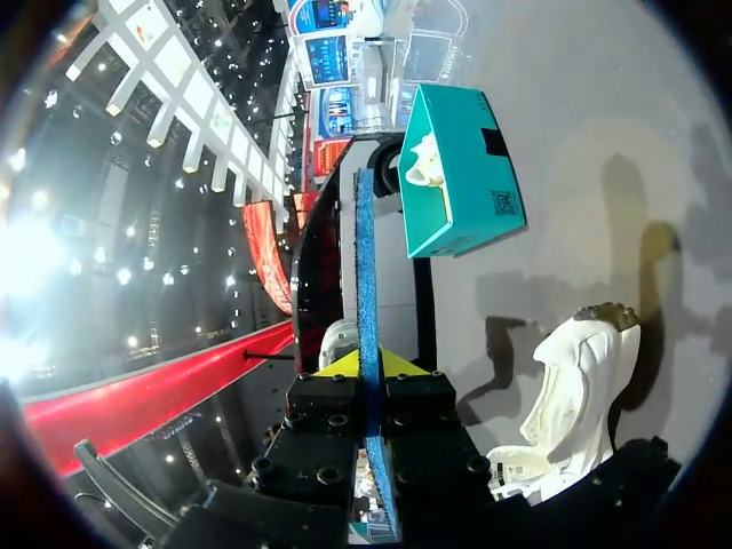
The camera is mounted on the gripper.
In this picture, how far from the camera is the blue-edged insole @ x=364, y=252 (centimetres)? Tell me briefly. Approximately 9.6 centimeters.
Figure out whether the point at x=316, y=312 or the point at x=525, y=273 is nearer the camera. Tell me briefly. The point at x=525, y=273 is nearer.
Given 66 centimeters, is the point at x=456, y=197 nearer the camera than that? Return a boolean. true
